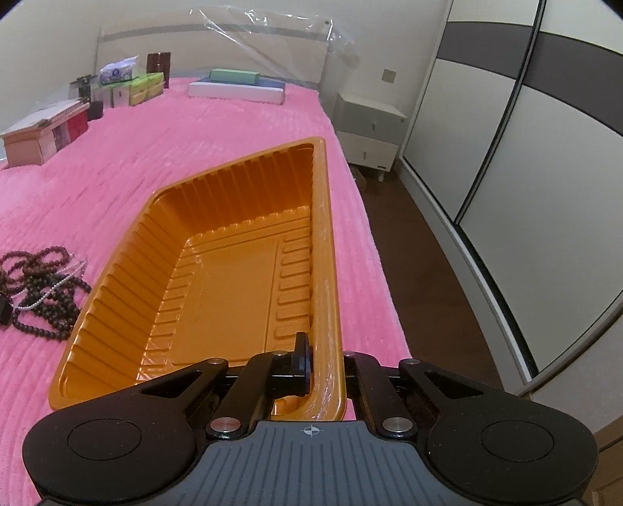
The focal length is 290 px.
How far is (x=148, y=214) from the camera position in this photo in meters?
0.24

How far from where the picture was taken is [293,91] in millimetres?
1183

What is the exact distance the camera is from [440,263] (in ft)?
4.33

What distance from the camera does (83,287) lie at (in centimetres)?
23.7

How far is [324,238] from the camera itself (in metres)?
0.15

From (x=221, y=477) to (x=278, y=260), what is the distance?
19.3 cm

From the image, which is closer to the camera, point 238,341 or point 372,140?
point 238,341

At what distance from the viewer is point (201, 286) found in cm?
22.9

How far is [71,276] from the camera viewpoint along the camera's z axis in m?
0.24

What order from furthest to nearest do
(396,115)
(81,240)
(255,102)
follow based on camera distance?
(396,115) > (255,102) > (81,240)

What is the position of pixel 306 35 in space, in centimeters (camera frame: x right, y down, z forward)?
(-2.9, -130.4, 140.4)

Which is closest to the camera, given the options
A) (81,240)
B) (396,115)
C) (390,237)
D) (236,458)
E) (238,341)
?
(236,458)

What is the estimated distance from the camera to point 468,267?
1.18 m

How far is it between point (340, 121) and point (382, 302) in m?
1.49

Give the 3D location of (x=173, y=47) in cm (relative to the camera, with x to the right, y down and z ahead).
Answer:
(-84.9, -129.1, 133.5)

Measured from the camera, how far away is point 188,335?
193 millimetres

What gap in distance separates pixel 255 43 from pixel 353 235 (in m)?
1.63

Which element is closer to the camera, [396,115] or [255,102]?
[255,102]

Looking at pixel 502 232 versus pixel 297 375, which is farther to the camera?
pixel 502 232

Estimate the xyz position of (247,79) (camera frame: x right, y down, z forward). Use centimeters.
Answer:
(-24.5, -67.0, 96.7)

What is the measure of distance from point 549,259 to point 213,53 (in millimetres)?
1970

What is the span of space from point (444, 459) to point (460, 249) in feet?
4.53

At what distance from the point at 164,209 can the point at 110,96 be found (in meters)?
0.84
